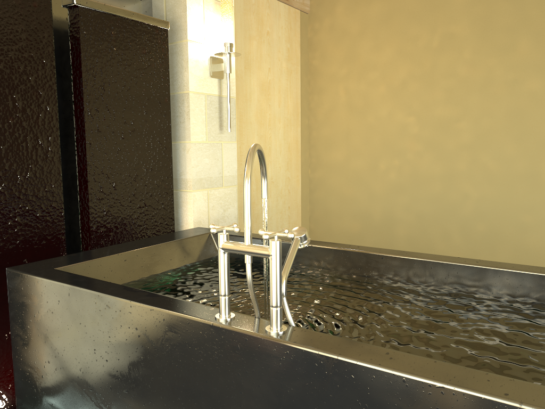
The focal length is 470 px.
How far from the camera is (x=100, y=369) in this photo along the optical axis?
1.52 m

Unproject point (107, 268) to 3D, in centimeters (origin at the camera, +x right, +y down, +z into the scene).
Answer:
(-68, 30, 195)

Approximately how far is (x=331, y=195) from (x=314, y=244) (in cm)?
263

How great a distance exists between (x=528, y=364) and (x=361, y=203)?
3395mm

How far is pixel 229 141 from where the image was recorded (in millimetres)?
3271

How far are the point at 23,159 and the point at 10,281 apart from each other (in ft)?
1.96

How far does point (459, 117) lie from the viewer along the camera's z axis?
401 cm

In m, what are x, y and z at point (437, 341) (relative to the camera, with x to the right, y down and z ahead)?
(0.48, 0.42, 1.36)

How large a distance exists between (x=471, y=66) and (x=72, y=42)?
122 inches

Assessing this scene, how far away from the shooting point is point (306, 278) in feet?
6.61

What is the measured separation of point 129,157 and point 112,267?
2.67ft

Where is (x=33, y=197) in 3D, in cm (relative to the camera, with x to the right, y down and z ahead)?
(-109, 0, 216)

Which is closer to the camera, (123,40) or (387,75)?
(123,40)

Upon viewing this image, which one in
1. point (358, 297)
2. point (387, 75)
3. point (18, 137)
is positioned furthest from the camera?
point (387, 75)

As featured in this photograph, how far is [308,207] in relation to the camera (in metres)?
4.91

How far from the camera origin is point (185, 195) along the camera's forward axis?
3027mm

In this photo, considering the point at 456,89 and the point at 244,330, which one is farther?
the point at 456,89

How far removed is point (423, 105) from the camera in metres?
4.16

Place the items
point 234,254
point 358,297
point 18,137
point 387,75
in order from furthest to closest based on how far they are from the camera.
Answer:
point 387,75
point 234,254
point 18,137
point 358,297

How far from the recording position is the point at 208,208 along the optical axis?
10.3 ft

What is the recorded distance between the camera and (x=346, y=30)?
4.50m

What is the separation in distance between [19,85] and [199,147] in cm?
115

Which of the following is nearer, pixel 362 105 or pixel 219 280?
pixel 219 280
